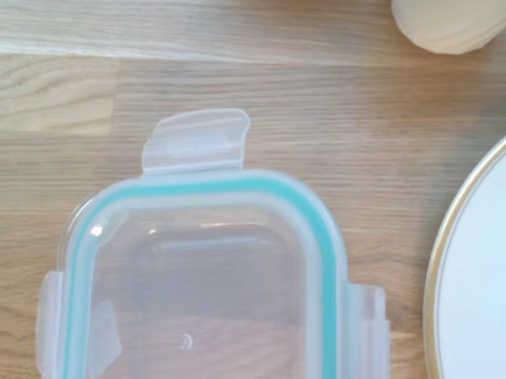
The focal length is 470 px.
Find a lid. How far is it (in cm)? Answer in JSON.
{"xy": [202, 270], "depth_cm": 26.7}
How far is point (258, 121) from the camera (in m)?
0.286
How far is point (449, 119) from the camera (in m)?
0.281
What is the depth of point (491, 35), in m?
0.267
